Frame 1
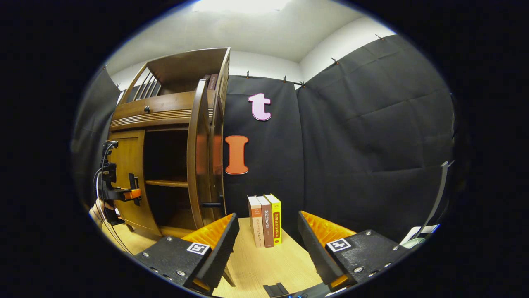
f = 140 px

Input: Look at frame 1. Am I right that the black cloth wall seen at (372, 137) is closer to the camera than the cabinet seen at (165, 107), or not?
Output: no
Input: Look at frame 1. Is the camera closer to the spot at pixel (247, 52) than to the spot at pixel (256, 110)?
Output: no
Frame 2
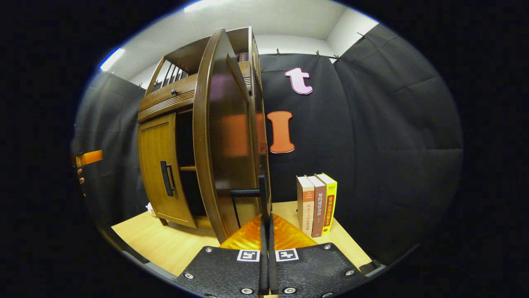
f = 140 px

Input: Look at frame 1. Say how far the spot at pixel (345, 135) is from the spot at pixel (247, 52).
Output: 2626 mm
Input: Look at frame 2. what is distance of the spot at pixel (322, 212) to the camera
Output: 407 mm
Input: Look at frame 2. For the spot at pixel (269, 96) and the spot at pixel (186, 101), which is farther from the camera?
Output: the spot at pixel (269, 96)
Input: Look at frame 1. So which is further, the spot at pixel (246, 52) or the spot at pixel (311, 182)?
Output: the spot at pixel (246, 52)
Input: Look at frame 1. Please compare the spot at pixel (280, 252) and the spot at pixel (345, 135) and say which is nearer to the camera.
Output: the spot at pixel (280, 252)
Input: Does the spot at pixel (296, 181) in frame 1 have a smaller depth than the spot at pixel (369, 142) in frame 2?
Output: no
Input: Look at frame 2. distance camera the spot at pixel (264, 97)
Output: 913 mm
